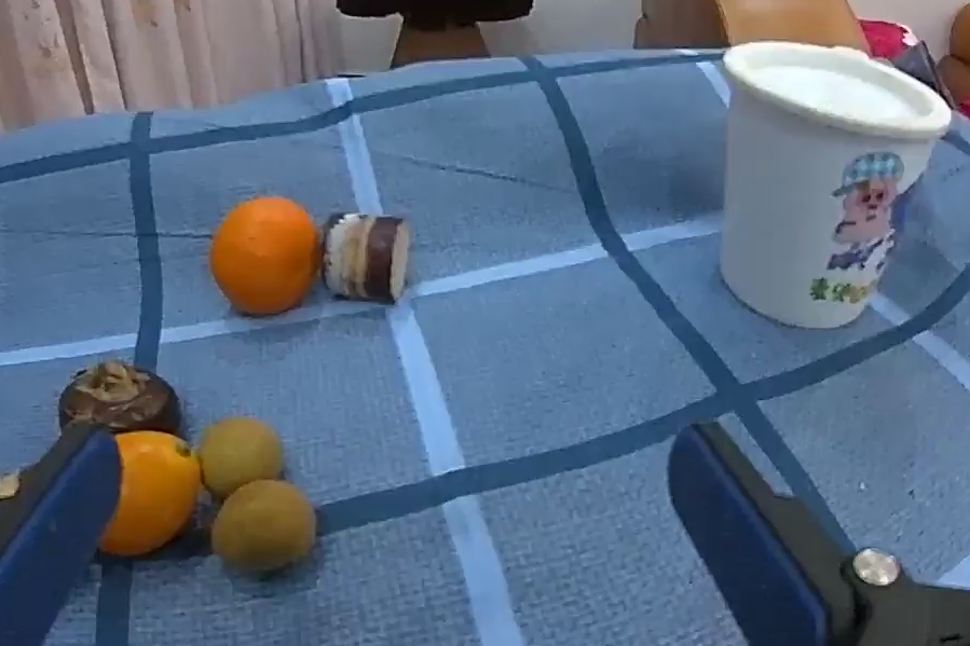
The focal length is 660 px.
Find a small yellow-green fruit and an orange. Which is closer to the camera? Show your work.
Small yellow-green fruit: at (263, 527), depth ~ 17.1 cm
Orange: at (263, 255), depth ~ 26.1 cm
Depths: 17.1 < 26.1
Closer to the camera: small yellow-green fruit
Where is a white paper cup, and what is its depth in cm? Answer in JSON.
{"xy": [833, 133], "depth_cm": 17.8}
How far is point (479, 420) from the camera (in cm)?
21.9
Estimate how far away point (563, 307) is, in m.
0.257
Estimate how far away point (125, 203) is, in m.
0.293
